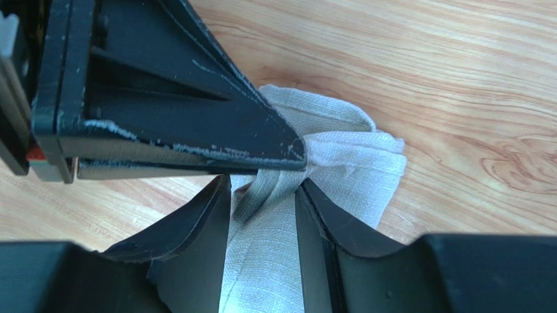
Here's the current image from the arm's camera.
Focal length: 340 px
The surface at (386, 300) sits 1.9 in from the camera.
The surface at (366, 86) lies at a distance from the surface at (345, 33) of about 1.3 in.
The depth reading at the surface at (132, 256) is 2.4 in.
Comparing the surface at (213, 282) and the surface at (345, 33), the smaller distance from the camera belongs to the surface at (213, 282).
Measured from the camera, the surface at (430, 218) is 7.0 in away.
